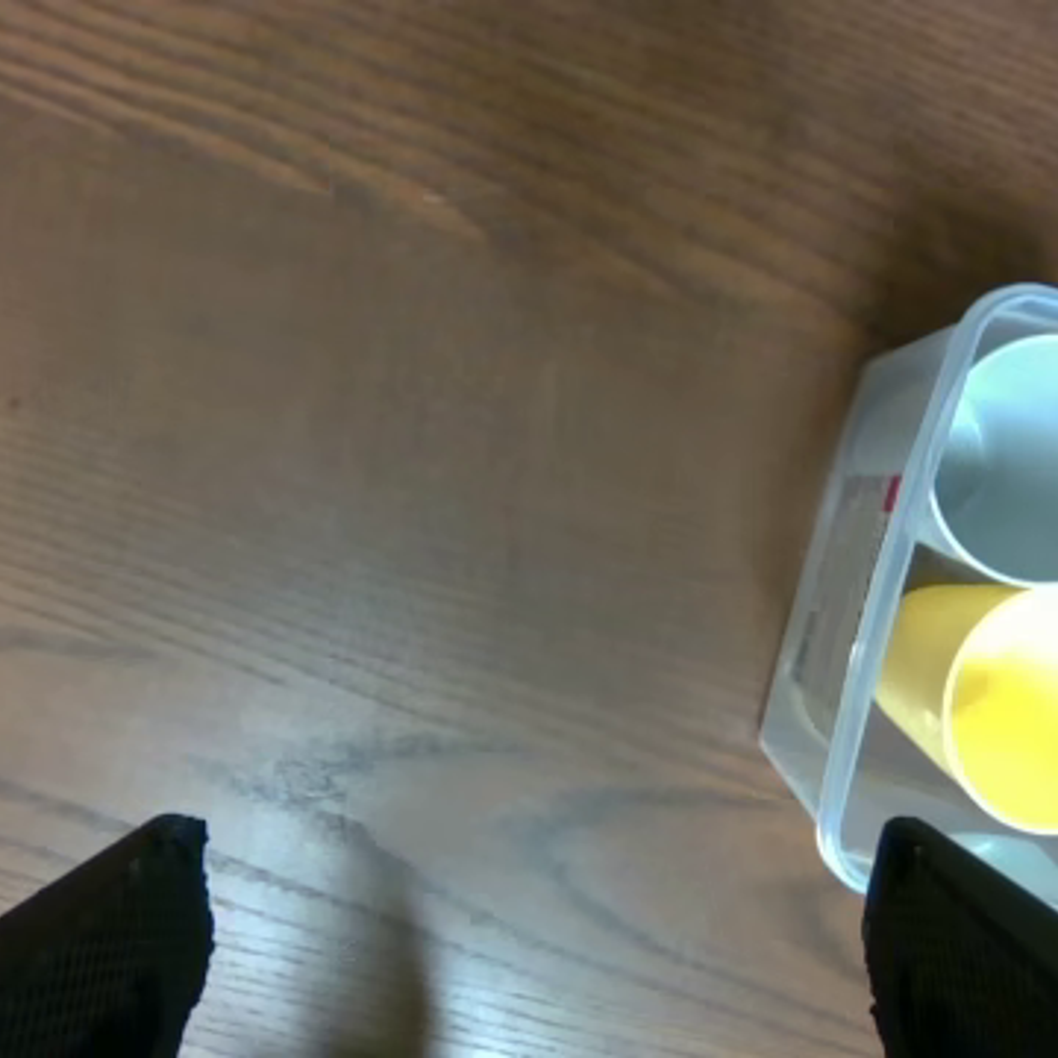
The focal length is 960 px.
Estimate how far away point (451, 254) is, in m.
0.353
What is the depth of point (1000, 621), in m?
0.290
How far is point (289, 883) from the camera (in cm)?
36.7
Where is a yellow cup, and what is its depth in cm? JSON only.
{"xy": [1030, 686], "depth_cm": 32.3}
